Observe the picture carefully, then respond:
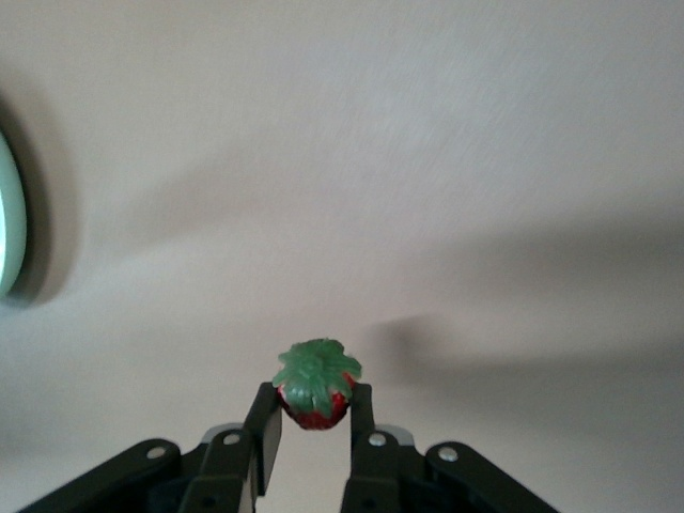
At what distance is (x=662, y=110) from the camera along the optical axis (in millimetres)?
151

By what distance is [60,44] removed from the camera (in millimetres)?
265

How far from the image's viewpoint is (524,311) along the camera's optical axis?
183 mm

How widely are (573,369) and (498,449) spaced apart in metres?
0.055

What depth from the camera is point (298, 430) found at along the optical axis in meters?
0.246

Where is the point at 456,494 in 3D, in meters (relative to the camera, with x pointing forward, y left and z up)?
(0.098, -0.027, -0.057)

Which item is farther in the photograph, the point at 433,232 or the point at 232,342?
the point at 232,342

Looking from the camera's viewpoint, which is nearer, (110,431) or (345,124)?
(345,124)

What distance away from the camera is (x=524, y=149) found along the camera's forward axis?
0.171 meters

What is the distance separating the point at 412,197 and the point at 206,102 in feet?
0.418

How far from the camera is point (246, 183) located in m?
0.228

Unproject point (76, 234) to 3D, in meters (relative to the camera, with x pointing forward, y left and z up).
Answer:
(0.293, 0.192, 0.017)

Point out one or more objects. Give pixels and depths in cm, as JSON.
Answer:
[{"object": "strawberry", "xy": [314, 391], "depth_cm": 14.5}]

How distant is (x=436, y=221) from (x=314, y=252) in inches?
2.60

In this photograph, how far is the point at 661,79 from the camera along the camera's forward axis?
5.89 inches

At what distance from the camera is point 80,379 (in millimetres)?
322

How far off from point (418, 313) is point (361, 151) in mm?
83

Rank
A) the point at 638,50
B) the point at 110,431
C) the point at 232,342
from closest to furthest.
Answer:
the point at 638,50 → the point at 232,342 → the point at 110,431
